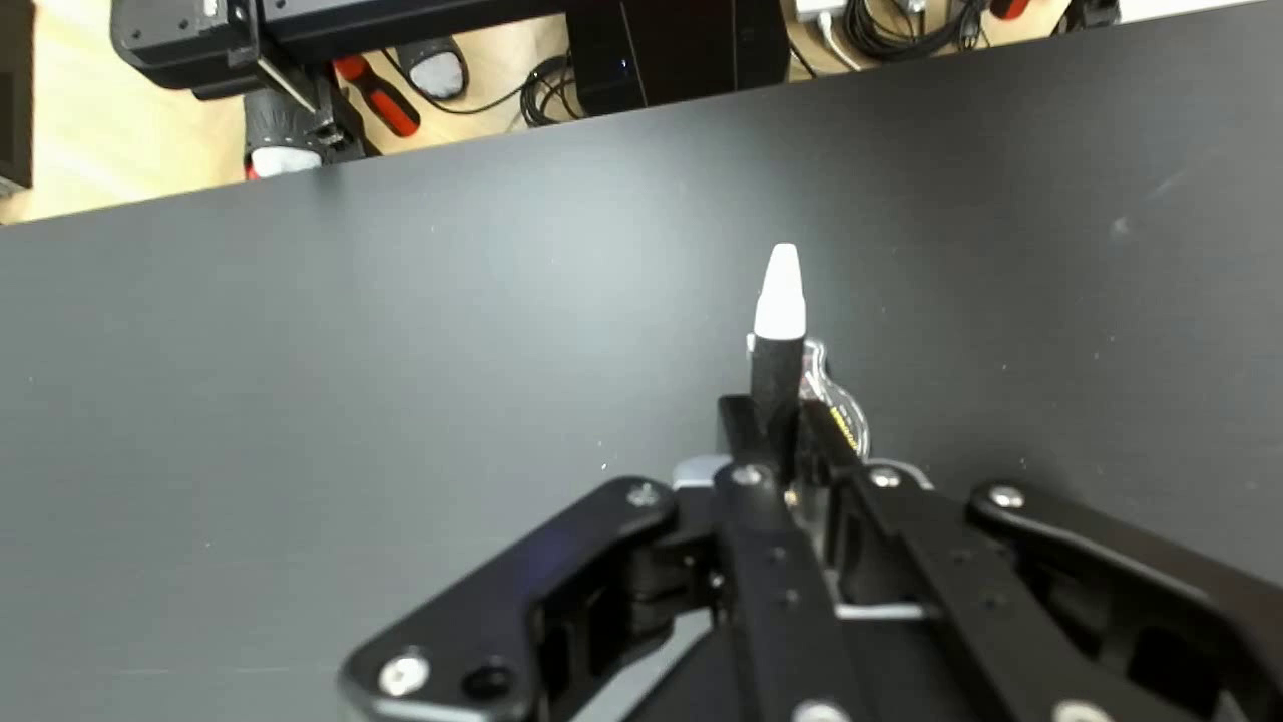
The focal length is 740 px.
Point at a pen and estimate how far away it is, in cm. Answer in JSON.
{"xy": [782, 304], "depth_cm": 16.3}
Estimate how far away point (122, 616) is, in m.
0.42
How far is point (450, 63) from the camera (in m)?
1.35
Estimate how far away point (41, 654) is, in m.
0.42
